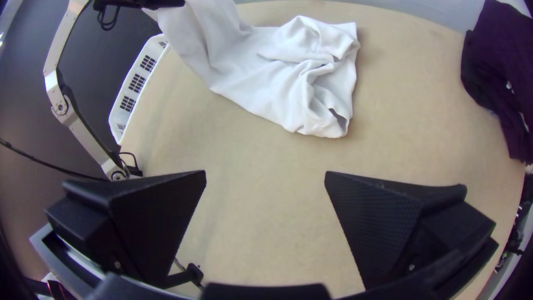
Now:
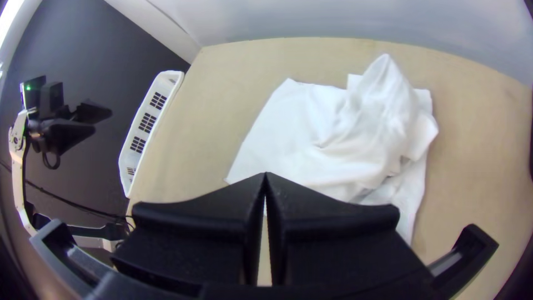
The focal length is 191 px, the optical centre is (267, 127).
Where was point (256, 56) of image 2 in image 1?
[239, 14]
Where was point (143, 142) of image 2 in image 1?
[132, 101]
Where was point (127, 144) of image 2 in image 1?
[118, 103]
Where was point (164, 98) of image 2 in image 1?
[153, 60]
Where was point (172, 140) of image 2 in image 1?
[167, 82]
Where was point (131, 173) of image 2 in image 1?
[121, 128]
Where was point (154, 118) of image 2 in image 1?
[143, 79]
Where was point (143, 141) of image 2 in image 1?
[132, 100]
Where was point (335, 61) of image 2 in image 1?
[295, 14]
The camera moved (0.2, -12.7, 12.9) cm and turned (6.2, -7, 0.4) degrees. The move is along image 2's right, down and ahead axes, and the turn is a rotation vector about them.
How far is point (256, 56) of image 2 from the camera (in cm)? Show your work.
Match in image 1: (239, 14)
Lens distortion: too large to triangulate
Depth ~ 44.1 cm
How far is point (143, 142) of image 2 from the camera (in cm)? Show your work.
Match in image 1: (132, 101)
Lens distortion: too large to triangulate
Depth ~ 90.4 cm
